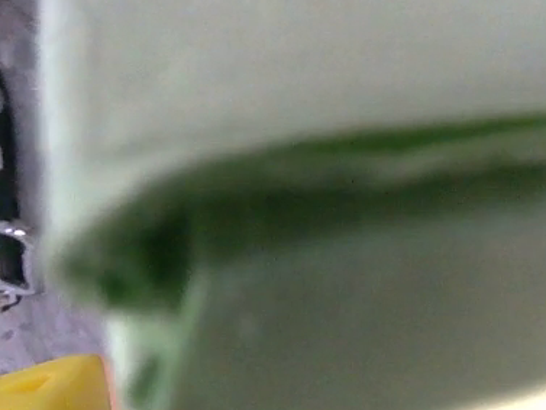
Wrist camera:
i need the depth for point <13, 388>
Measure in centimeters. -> I'd say 8.1 centimeters.
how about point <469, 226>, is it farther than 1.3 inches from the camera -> yes
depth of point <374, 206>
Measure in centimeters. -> 6.1 centimeters or so.
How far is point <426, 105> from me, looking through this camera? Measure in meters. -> 0.057 meters.
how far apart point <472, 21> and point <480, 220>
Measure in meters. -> Around 0.023 meters, point to point.
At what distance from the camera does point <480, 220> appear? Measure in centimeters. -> I'd say 6.2 centimeters.
